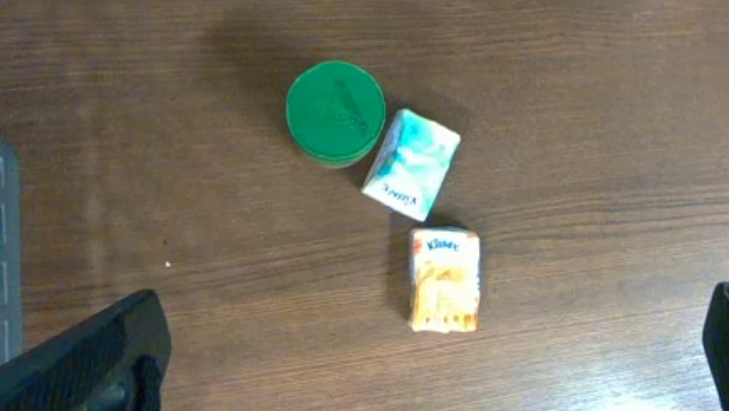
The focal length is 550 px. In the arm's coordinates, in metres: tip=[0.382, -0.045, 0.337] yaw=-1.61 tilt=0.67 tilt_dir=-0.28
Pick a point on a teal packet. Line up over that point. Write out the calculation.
Teal packet: at (418, 148)
Spot straight below the gripper: (355, 249)
Error right in the picture ≈ 0.044 m
Error up in the picture ≈ 0.078 m
Picture right, in the arm's axes = (cos(yaw), sin(yaw)) = (cos(-1.61), sin(-1.61)) = (-0.039, -0.999)
Picture up, in the arm's axes = (-sin(yaw), cos(yaw)) = (0.999, -0.039)
Move = error right × picture right + error up × picture up = 0.044 × (-0.039, -0.999) + 0.078 × (0.999, -0.039) = (0.076, -0.047) m
New position = tip + move = (0.382, -0.045) + (0.076, -0.047) = (0.458, -0.092) m
Length of the move = √(0.076² + (-0.047)²) = 0.089 m
Lined up to begin with (within 0.02 m)? 0.089 ≥ 0.02, so no
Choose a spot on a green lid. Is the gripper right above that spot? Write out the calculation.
Green lid: at (336, 108)
Spot straight below the gripper: (355, 249)
Error right in the picture ≈ -0.020 m
Error up in the picture ≈ 0.095 m
Picture right, in the arm's axes = (cos(yaw), sin(yaw)) = (cos(-1.61), sin(-1.61)) = (-0.039, -0.999)
Picture up, in the arm's axes = (-sin(yaw), cos(yaw)) = (0.999, -0.039)
Move = error right × picture right + error up × picture up = -0.020 × (-0.039, -0.999) + 0.095 × (0.999, -0.039) = (0.096, 0.016) m
New position = tip + move = (0.382, -0.045) + (0.096, 0.016) = (0.478, -0.029) m
Length of the move = √(0.096² + 0.016²) = 0.097 m
Lined up (within 0.02 m)? 0.097 ≥ 0.02, so no
